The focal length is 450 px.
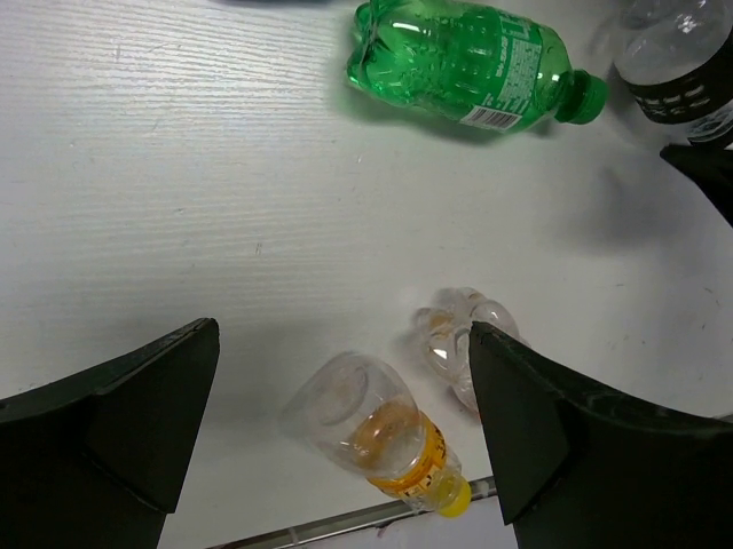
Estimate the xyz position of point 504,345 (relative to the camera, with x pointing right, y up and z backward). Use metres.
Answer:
(0.038, -0.017, -0.117)

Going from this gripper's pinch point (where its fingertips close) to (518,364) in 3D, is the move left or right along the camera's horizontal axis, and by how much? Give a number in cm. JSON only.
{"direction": "right", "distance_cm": 4.2}

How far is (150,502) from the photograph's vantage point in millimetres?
104

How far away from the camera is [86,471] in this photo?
80 millimetres

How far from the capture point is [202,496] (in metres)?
0.290

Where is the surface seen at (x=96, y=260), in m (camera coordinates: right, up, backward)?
(-0.140, 0.010, -0.240)

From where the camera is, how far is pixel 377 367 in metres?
0.310

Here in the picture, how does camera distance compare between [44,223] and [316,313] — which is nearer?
[44,223]

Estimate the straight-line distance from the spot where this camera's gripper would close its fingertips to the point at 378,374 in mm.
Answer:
166

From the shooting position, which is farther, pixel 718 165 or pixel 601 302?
pixel 601 302

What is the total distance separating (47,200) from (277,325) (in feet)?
0.458

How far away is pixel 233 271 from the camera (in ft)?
0.872

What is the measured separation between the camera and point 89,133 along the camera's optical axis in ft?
0.743

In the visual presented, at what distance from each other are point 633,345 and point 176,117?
1.330 feet

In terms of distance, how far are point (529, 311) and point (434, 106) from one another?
181 millimetres

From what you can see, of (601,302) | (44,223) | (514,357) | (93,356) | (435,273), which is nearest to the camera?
(514,357)

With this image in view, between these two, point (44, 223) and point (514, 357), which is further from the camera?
point (44, 223)

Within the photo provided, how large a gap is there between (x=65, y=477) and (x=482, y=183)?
289 millimetres

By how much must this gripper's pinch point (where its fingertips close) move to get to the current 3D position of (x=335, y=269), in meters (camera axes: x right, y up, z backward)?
(-0.009, 0.023, -0.138)

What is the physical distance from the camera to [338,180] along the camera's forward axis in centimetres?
27.5

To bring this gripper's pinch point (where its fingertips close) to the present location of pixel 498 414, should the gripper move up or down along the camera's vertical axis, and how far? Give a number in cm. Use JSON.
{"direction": "down", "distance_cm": 1.9}

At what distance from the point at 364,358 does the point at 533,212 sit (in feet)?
0.534

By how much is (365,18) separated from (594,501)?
0.784ft

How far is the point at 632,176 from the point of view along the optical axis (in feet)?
1.164

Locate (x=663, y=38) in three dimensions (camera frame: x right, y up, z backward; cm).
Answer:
(19.6, 15.4, -28.5)

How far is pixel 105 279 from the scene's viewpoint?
0.244m

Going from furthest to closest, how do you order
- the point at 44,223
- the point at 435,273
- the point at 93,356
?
the point at 435,273 > the point at 93,356 > the point at 44,223
